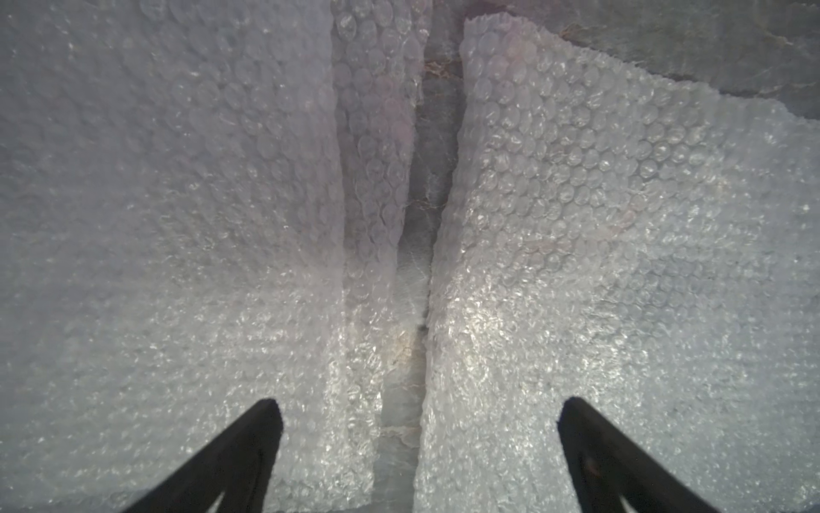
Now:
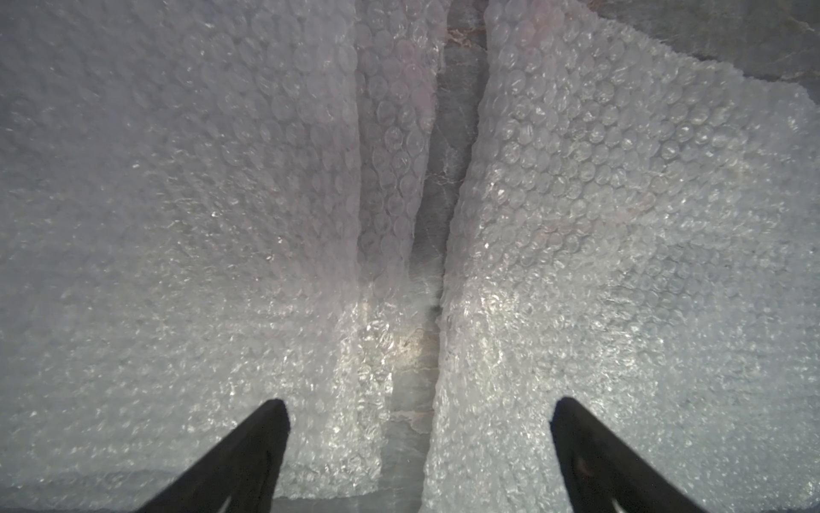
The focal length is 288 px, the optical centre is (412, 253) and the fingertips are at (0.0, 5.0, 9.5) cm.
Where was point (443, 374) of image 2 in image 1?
[429, 393]
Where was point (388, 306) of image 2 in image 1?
[374, 330]
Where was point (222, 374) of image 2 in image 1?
[218, 397]
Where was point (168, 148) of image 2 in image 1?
[159, 189]
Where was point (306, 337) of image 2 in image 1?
[297, 360]
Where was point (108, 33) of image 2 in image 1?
[101, 85]
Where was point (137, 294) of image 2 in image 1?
[135, 325]
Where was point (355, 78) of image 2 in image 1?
[336, 116]
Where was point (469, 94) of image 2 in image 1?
[448, 123]
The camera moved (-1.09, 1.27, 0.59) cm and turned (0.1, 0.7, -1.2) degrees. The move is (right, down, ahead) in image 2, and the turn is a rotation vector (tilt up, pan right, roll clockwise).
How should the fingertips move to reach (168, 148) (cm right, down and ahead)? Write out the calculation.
Match in image 1: (159, 189)
Lens distortion: small
With the camera's turn undone = (159, 189) rotated by (-0.1, -0.7, 1.2) degrees = (154, 183)
Shift in y = 183 - 148 = 35 px
Pixels from centre = 183 - 253 = -70 px
Depth = (focal length × move down - pixels from centre × move ahead) / shift = (288 × 1.27 - (-70) × 0.59) / 35 = (365.76 - (-41.3)) / 35 = 407.06 / 35 = 11.6 cm
Right of the camera ≈ -9.9 cm
Down from the camera ≈ -4.0 cm
Offset = (right, down, depth) - fingertips = (-9.9, -4.0, 11.6) - (0.0, 5.0, 9.5) = (-9.9, -9.0, 2.1) cm
Would the fingertips close on that exact spot? no
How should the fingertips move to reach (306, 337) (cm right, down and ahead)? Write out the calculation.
Match in image 1: (297, 360)
Lens distortion: small, but non-square pixels can throw off triangulation
Depth by eye ≈ 15.0 cm
Right of the camera ≈ -5.5 cm
Down from the camera ≈ 4.1 cm
Offset = (right, down, depth) - fingertips = (-5.5, 4.1, 15.0) - (0.0, 5.0, 9.5) = (-5.5, -0.9, 5.5) cm
Would the fingertips close on that exact spot? no
